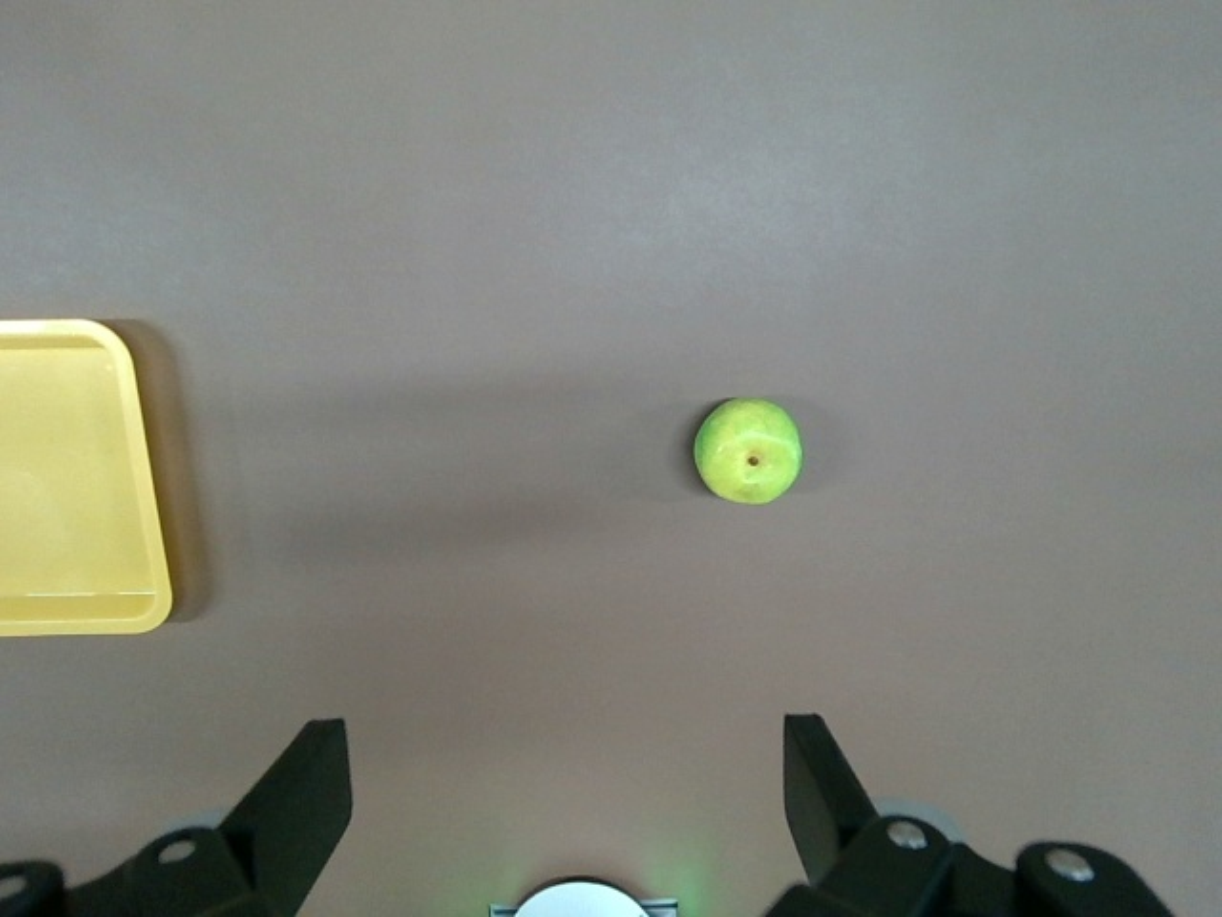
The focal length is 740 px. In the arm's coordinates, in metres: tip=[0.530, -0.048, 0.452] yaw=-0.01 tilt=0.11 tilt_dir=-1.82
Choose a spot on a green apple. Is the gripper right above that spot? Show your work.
Green apple: pixel (749, 444)
Going straight down, the gripper lands at: (611, 409)
Error right in the image ~ 0.103 m
Error up in the image ~ -0.017 m
Image right, in the arm's axes = (cos(yaw), sin(yaw)) = (cos(-0.01), sin(-0.01)) = (1.000, -0.010)
Image up, in the arm's axes = (-sin(yaw), cos(yaw)) = (0.010, 1.000)
Move = error right * image right + error up * image up = 0.103 * (1.000, -0.010) + (-0.017) * (0.010, 1.000) = (0.103, -0.018) m
Goal = tip + move = (0.530, -0.048) + (0.103, -0.018) = (0.633, -0.066) m
Distance to move = sqrt(0.103**2 + (-0.018)**2) = 0.105 m
Lined up (within 0.02 m)? 0.105 >= 0.02, so no
